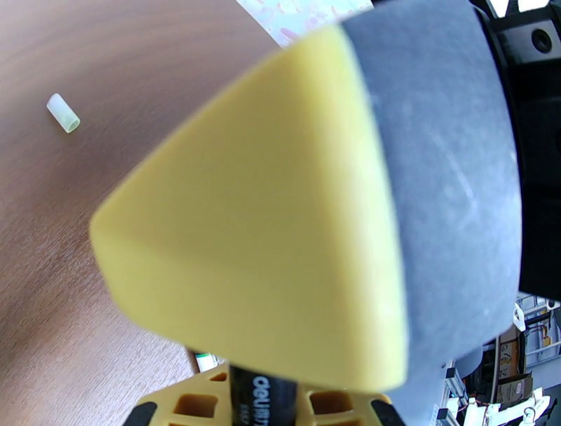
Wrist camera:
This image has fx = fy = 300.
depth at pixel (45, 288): 6 inches
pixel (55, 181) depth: 7 inches
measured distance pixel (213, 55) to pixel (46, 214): 11 inches
